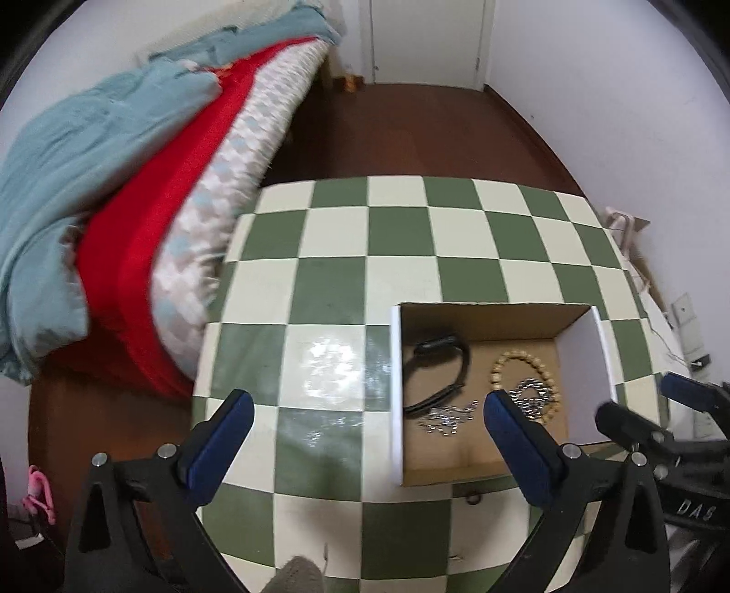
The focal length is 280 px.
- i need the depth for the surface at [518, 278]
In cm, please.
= 28
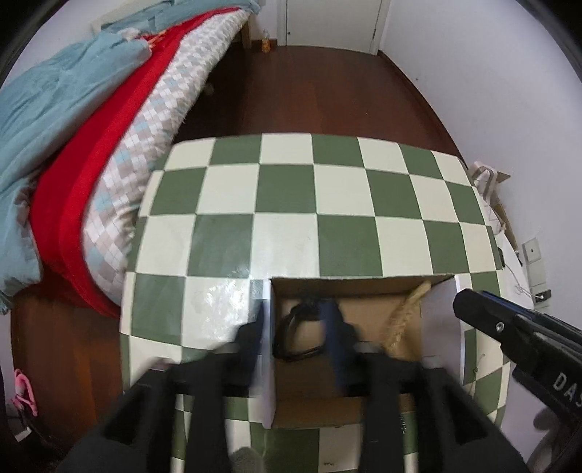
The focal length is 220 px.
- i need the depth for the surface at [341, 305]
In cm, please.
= 23
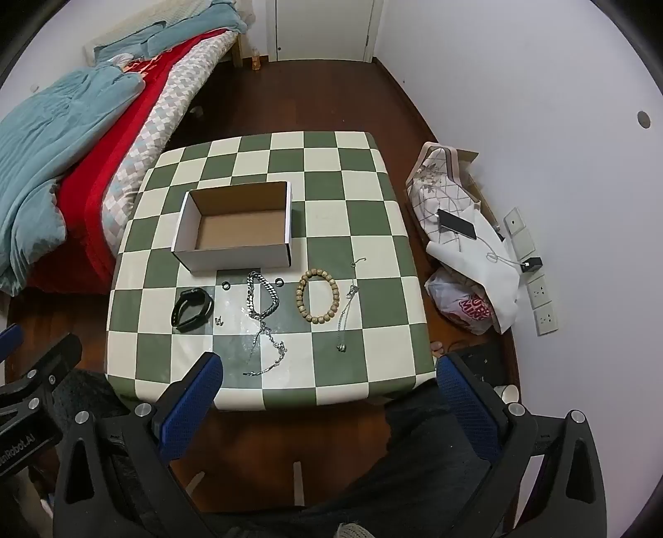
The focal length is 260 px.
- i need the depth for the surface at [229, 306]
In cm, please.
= 38
